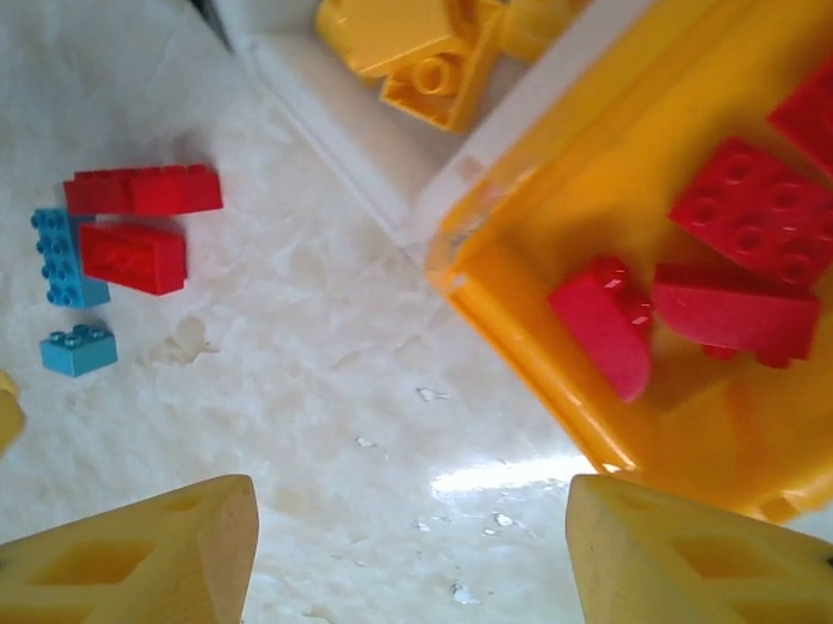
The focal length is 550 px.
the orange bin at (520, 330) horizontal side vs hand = right
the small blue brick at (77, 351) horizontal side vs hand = left
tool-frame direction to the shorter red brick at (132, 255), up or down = down
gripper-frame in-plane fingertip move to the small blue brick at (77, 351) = left: 21.0 cm, down: 11.2 cm
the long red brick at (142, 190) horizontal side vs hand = left
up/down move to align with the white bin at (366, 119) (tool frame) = up: 3.9 cm
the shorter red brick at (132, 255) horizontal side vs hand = left
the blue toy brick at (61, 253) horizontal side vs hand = left
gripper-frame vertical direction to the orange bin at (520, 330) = down
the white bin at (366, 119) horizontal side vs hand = left
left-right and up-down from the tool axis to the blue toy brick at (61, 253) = left: 21.3 cm, down: 5.1 cm
